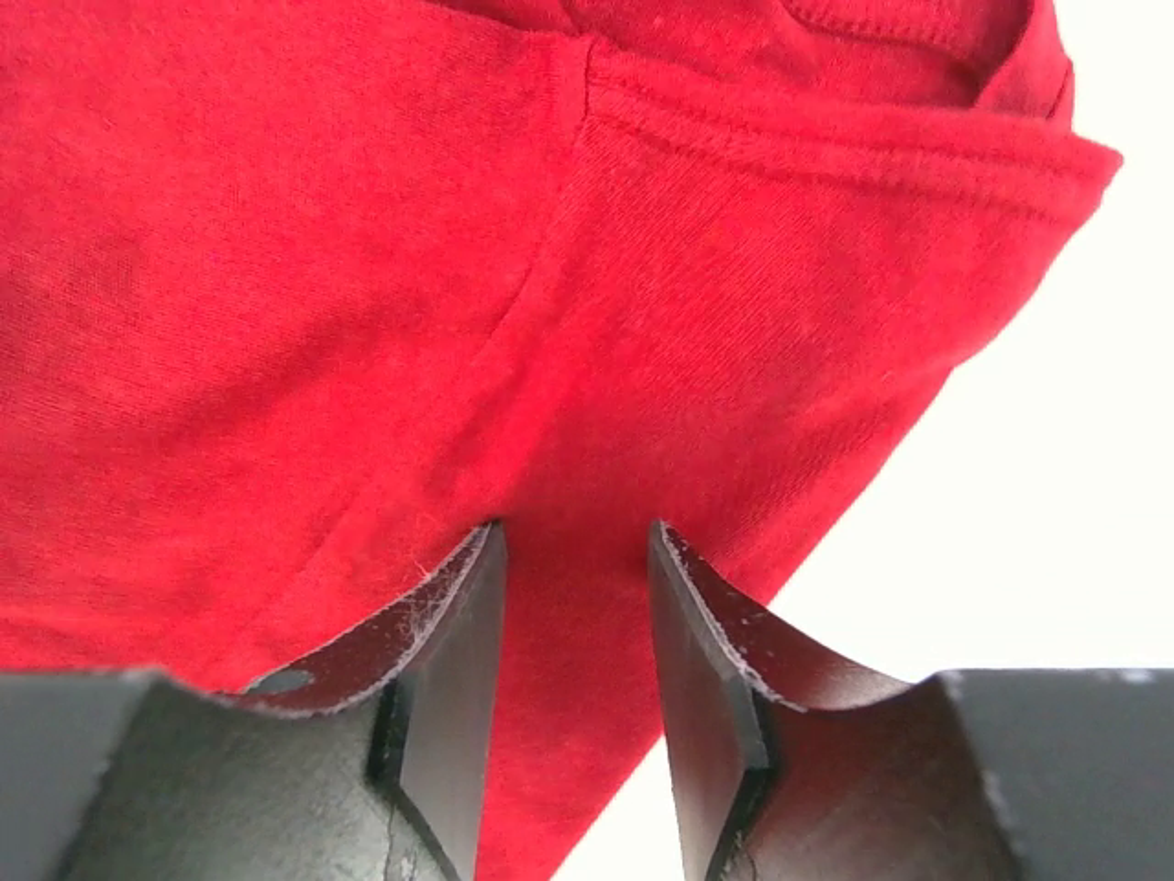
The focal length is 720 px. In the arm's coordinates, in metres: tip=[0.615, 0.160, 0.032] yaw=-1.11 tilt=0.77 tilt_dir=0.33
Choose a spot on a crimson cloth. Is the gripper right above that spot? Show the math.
Crimson cloth: at (373, 276)
Going straight down, the gripper lands at: (572, 537)
Gap right in the image ~ -0.039 m
Gap up in the image ~ 0.054 m
Image right, in the arm's axes = (cos(yaw), sin(yaw)) = (cos(-1.11), sin(-1.11)) = (0.445, -0.896)
Image up, in the arm's axes = (-sin(yaw), cos(yaw)) = (0.896, 0.445)
Move = gap right * image right + gap up * image up = -0.039 * (0.445, -0.896) + 0.054 * (0.896, 0.445) = (0.031, 0.059) m
Target = tip + move = (0.615, 0.160) + (0.031, 0.059) = (0.646, 0.219) m
Distance to move = sqrt(0.031**2 + 0.059**2) = 0.067 m
Lined up (within 0.02 m)? 0.067 >= 0.02, so no
